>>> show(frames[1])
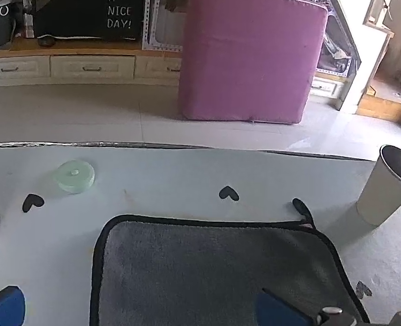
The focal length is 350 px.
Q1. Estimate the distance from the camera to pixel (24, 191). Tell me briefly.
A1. The camera is 40.9 centimeters from pixel (24, 191).

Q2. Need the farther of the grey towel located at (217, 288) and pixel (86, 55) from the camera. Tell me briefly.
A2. The farther one is pixel (86, 55).

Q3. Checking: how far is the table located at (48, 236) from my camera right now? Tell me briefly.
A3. Estimated at 36.9 centimeters.

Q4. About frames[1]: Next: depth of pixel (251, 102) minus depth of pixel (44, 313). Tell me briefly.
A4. It's 164.7 centimeters farther away.

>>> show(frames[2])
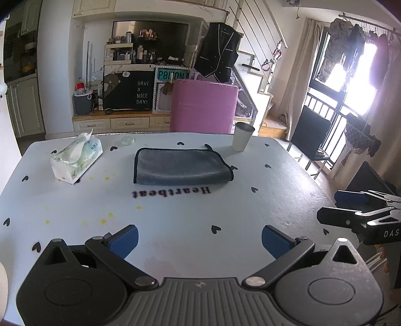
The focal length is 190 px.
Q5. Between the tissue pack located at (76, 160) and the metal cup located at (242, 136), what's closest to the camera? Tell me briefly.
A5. It looks like the tissue pack is nearer.

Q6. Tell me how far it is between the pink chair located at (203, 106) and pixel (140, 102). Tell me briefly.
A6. They're about 77.8 centimeters apart.

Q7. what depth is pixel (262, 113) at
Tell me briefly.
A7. It's about 251.9 centimeters away.

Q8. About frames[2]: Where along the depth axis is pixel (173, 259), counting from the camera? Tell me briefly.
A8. Depth: 37.1 centimeters.

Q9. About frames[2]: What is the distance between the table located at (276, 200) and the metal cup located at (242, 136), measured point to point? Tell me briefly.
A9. Close to 28.7 centimeters.

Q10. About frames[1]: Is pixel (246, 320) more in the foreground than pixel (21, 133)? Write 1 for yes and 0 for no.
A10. 1

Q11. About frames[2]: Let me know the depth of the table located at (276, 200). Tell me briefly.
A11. It's about 56.7 centimeters away.

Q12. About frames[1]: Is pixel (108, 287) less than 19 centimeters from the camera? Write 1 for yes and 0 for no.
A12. 0

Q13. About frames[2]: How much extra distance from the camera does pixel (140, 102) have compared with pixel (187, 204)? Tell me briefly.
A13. Looks like 153.6 centimeters.

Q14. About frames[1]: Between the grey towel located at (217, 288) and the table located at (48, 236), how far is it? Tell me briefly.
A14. Straight line: 20.1 centimeters.

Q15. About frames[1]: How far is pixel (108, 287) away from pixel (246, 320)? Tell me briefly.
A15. They're about 14.6 centimeters apart.

